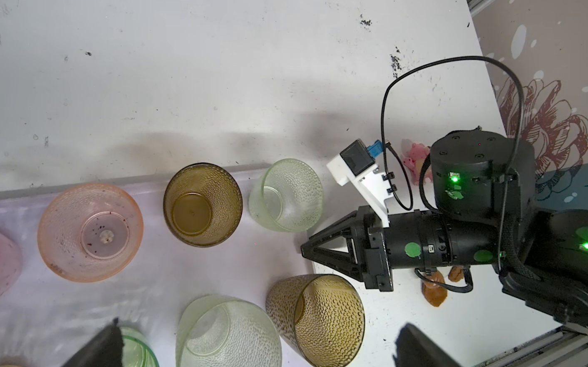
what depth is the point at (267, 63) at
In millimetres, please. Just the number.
417
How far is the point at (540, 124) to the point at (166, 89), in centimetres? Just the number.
75.9
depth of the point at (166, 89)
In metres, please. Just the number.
0.337
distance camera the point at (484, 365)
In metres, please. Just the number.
0.497
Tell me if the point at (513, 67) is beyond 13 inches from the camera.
yes
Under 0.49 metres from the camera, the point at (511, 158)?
yes
